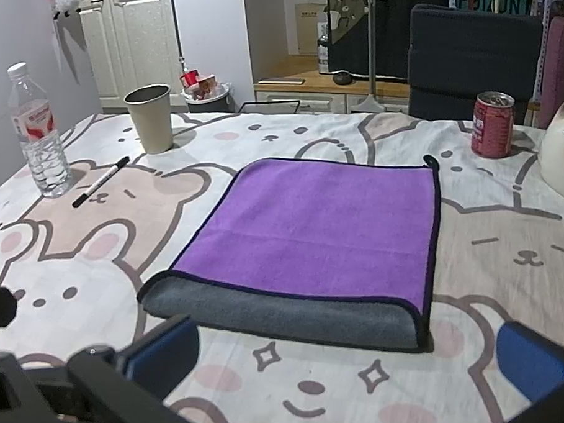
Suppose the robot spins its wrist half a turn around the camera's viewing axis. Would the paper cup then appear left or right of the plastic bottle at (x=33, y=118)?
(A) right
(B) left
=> (B) left
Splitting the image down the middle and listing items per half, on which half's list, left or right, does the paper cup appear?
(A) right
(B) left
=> (B) left
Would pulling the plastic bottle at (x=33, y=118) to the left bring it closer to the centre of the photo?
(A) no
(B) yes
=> (A) no
